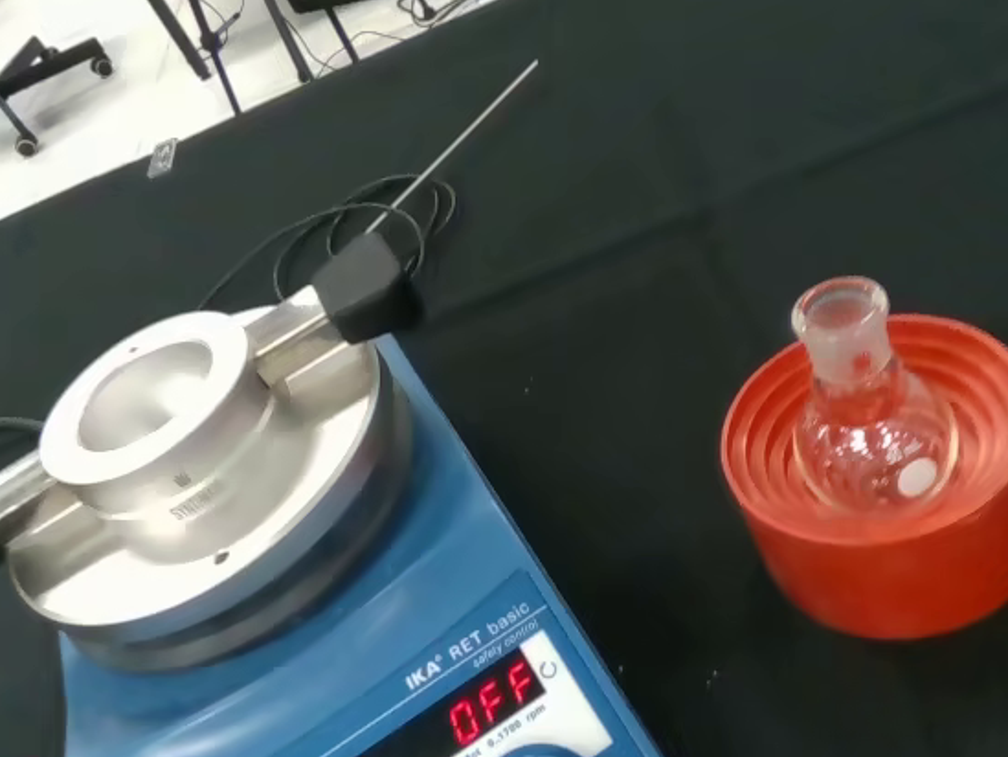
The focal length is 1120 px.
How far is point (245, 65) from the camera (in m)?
2.994
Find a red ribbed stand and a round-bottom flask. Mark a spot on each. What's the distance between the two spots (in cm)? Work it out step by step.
Red ribbed stand: at (898, 550), depth ≈ 31.3 cm
Round-bottom flask: at (871, 423), depth ≈ 33.2 cm
Gap in the image plane ≈ 3.5 cm
Depth gap = 33.2 - 31.3 = 1.9 cm
Straight-line distance = √(gap in the image plane² + depth gap²) = √(3.5² + 1.9²) = 4.0 cm
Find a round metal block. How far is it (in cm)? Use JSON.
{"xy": [184, 460], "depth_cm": 35.2}
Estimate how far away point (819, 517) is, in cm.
33.6
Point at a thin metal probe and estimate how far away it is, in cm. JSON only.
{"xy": [469, 129], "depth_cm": 66.9}
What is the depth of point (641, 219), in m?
0.547
